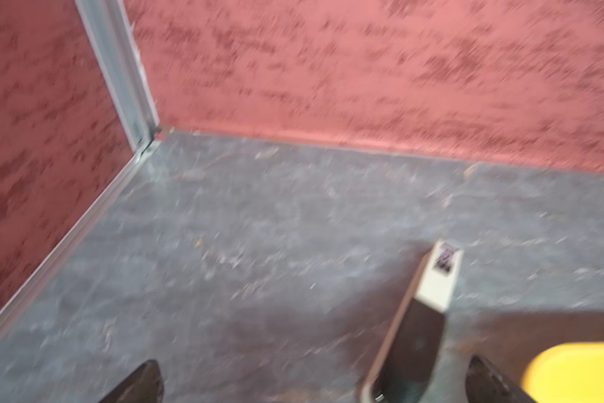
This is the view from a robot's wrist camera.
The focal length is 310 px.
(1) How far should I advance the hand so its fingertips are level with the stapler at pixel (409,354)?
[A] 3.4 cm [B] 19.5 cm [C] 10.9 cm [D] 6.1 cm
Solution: D
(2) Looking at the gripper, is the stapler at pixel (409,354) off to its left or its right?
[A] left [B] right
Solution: B
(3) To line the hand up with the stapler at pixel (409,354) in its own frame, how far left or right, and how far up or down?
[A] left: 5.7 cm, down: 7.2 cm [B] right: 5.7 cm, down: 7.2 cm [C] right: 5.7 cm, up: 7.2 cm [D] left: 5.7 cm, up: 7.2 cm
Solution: B
